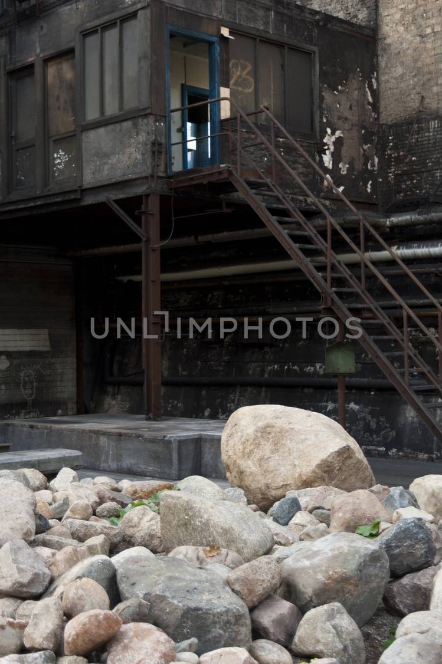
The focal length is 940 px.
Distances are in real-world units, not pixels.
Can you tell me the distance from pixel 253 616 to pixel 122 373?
14145 millimetres

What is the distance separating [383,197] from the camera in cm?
1558

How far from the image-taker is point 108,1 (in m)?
13.5

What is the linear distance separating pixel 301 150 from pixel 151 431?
3898 millimetres

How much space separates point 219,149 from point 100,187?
1842mm

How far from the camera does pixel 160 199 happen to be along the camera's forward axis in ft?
43.6

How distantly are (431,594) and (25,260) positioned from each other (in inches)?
571

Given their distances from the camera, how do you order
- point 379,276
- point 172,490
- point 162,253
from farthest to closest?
point 162,253 > point 379,276 > point 172,490

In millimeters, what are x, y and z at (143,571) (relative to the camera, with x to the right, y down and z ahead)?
(-401, 1241, 4858)

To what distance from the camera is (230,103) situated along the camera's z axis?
1308 centimetres

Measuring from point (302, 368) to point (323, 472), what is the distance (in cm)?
799

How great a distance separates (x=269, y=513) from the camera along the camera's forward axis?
7037mm

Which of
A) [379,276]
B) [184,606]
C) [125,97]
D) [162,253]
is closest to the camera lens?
[184,606]

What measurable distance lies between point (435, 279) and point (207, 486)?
307 inches

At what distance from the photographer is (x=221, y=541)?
18.1 ft

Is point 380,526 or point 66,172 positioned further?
point 66,172

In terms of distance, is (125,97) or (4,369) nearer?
(125,97)

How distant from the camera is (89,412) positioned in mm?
19303

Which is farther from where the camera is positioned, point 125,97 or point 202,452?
point 125,97

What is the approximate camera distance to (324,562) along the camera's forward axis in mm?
5078

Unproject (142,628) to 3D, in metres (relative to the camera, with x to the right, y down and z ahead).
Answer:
(-0.36, 1.38, 4.34)

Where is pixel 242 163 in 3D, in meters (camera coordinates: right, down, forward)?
(0.31, -2.45, 13.52)

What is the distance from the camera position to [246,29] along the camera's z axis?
14.0 m
